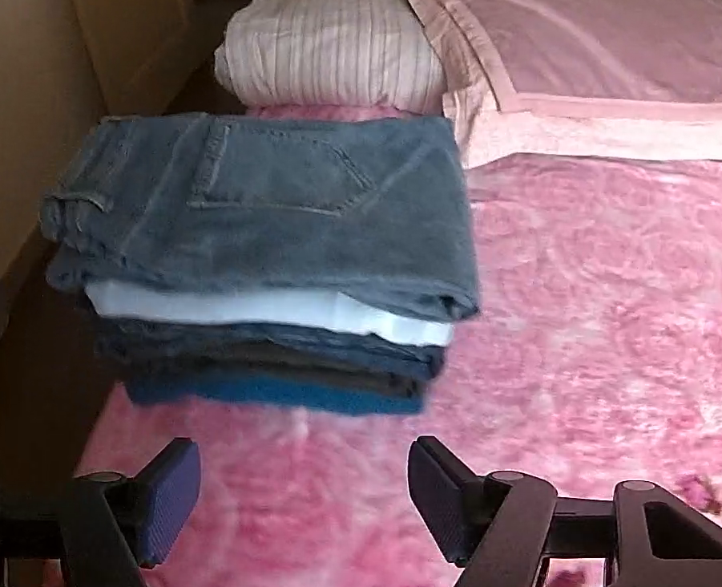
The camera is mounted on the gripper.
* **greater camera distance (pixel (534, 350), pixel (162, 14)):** Pixel (162, 14).
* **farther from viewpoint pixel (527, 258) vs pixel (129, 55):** Pixel (129, 55).
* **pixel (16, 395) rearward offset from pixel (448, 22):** 16.3 in.
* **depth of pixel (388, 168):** 19.0 in.
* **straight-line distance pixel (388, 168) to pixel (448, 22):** 18.2 in.
